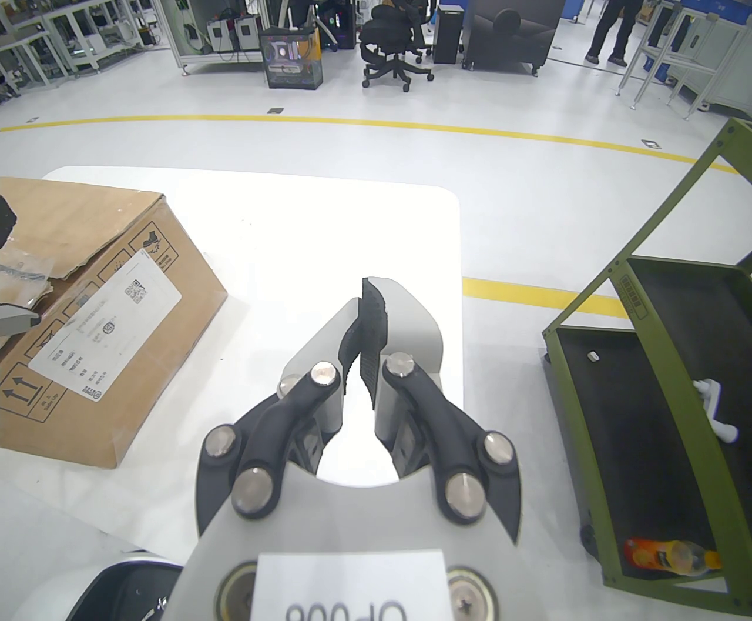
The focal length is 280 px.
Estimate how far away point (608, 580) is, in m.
0.529
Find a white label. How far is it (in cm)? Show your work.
Position in the image: (101, 337)
Endpoints: (60, 385), (164, 274)
Size in the image = √((164 - 60)² + (385 - 274)²) = 152 px
True size ≈ 13.1 cm
Depth = focal length × true size / size in the image = 280 × 13.1 / 152 = 24.1 cm
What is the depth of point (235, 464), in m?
0.069
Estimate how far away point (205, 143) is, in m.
1.968
